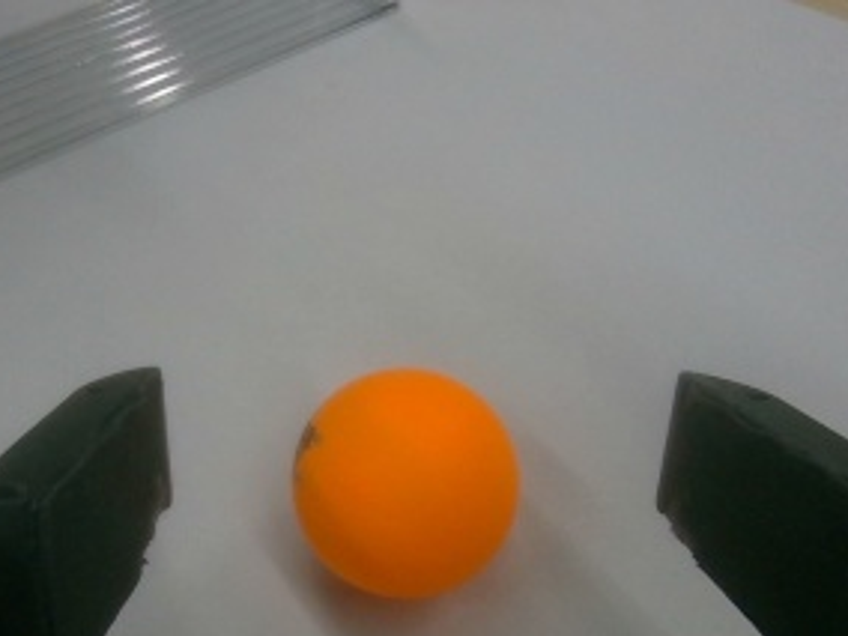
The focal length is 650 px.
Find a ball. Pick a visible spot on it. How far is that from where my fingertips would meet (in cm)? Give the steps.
Where the fingertips would meet: pixel (405, 395), depth: about 11.2 cm
Ball: pixel (404, 482), depth: about 10.1 cm
Ahead = object depth - fingertip depth = 10.1 - 11.2 = -1.1 cm
Right of the fingertips: about -0.1 cm
Down from the fingertips: about 1.3 cm
Straight-line distance = sqrt(ahead^2 + right^2 + down^2) = sqrt((-1.1)^2 + (-0.1)^2 + 1.3^2) = 1.7 cm
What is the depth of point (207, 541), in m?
0.14
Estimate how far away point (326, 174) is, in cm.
20.5
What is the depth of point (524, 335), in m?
0.16
